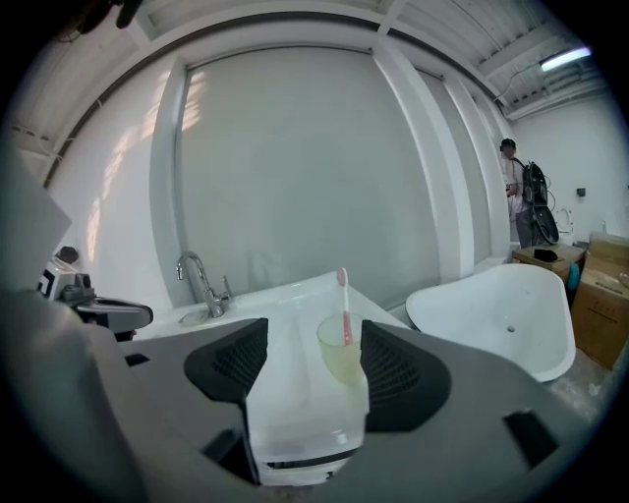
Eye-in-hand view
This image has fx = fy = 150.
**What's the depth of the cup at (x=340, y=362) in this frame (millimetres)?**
about 179 mm

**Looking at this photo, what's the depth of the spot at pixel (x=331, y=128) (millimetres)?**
about 705 mm

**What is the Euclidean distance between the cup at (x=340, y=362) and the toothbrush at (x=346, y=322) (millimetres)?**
about 58 mm

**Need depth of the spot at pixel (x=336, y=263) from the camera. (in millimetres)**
about 749 mm

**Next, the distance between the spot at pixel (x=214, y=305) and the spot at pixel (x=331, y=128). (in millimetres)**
about 1032 mm

